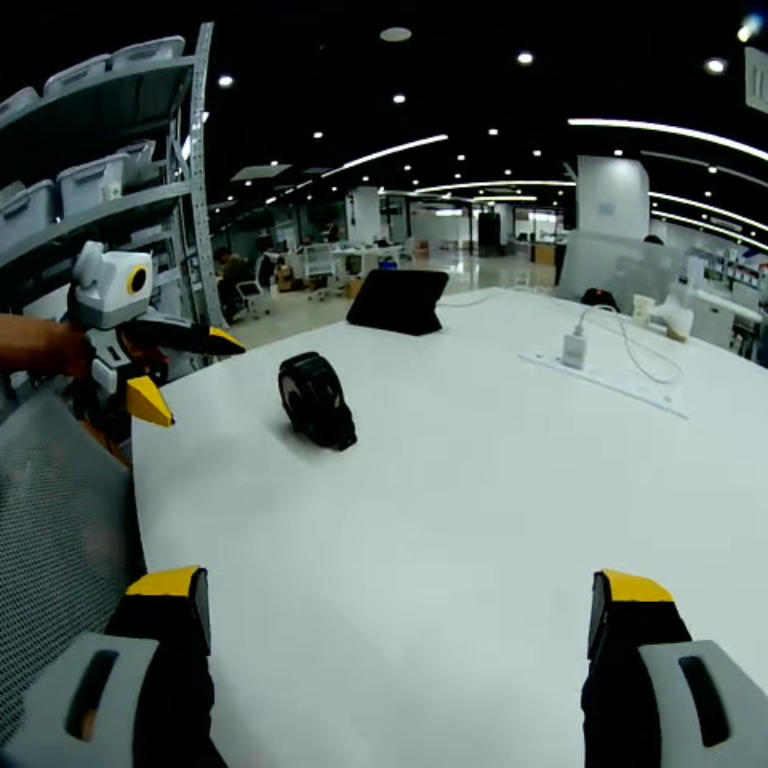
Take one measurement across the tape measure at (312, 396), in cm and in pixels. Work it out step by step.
Real size ≈ 10.3 cm
Endpoints: (297, 355), (331, 448)
Apparent size = √((331 - 297)² + (448 - 355)²) = 99 px
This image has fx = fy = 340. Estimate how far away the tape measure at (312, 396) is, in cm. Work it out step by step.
Distance from the camera = focal length · real size / apparent size = 340 · 10.3 / 99 = 35.4 cm
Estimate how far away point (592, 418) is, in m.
0.364
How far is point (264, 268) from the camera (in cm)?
478.4
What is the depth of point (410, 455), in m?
0.328
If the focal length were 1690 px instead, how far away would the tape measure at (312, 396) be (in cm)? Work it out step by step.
Distance from the camera = focal length · real size / apparent size = 1690 · 10.3 / 99 = 175.8 cm
